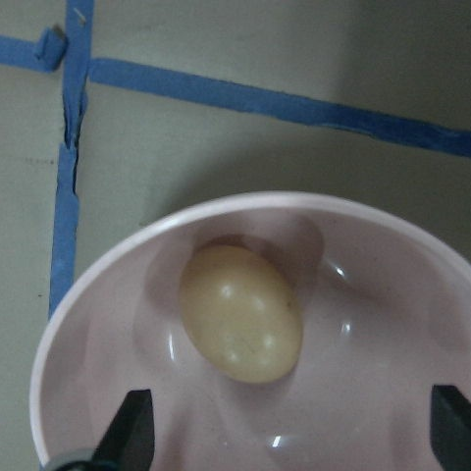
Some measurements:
the bowl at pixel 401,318 left-right relation to gripper: right
TCP delta to the egg: left: 16 mm, up: 25 mm, forward: 11 mm
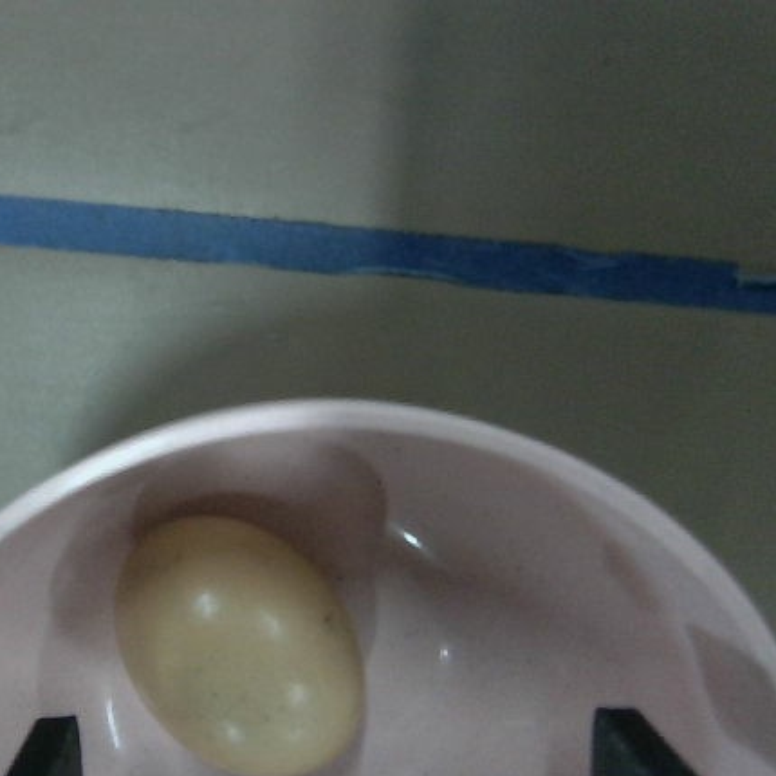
the egg left-right relation to gripper: left
TCP delta to the bowl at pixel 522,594: right: 41 mm, up: 23 mm, forward: 15 mm
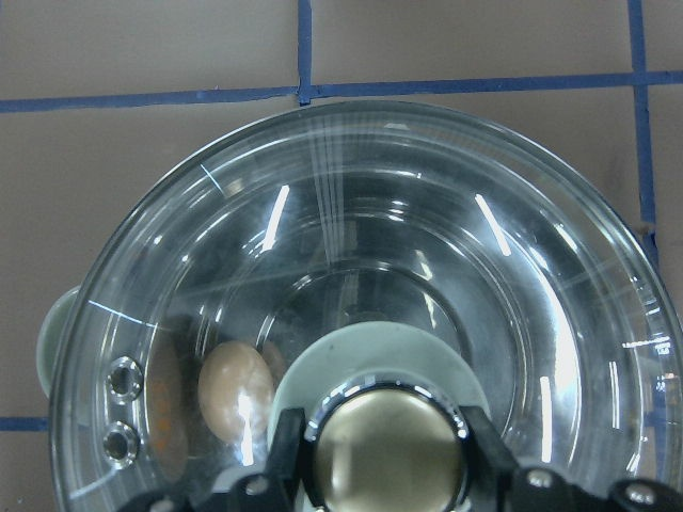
the egg at pixel 236,392 left-right relation to gripper: left
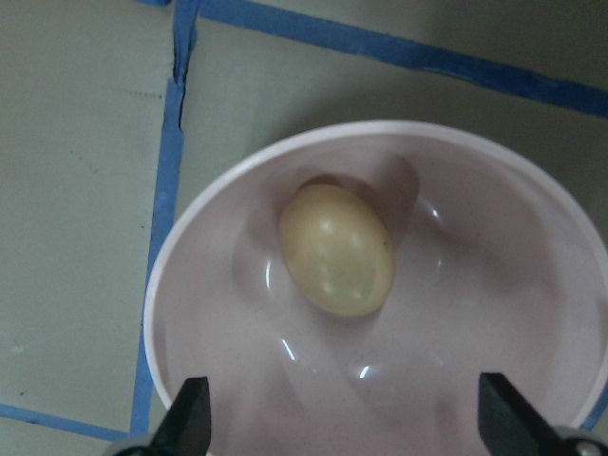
the bowl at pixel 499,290 left-right relation to gripper: right
